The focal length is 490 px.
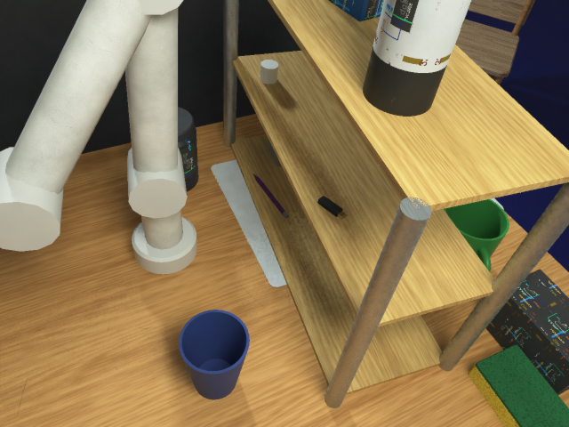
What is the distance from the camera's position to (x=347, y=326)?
0.624 m

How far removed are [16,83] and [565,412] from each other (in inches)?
38.93

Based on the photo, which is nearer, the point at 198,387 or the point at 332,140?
the point at 198,387

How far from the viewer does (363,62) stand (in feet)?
1.460

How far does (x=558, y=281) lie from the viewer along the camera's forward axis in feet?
2.346

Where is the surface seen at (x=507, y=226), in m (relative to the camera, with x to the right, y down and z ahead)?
(0.294, 0.017, 0.642)

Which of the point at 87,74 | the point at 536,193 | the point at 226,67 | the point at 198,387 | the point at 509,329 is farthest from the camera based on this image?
the point at 536,193

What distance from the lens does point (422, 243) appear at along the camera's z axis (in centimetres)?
51.8

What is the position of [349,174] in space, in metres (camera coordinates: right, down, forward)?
(0.078, -0.046, 0.580)

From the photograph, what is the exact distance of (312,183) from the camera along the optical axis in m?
0.563

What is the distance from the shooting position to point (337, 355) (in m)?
0.596

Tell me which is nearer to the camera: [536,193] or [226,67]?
[226,67]

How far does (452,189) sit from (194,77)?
0.831 metres

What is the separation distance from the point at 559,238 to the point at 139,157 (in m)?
2.066

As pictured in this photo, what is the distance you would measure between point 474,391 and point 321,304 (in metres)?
0.211

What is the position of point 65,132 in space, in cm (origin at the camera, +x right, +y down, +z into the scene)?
(-18.5, -6.8, 41.2)

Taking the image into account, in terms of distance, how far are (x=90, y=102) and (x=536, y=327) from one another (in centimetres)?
53.5

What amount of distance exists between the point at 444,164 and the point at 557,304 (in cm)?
34.9

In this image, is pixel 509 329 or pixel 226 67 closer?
pixel 509 329

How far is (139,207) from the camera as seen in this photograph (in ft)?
1.843

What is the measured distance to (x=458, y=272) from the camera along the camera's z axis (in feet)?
1.626

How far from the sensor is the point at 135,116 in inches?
19.37

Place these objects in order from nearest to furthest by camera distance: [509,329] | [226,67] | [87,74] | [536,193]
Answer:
1. [87,74]
2. [509,329]
3. [226,67]
4. [536,193]
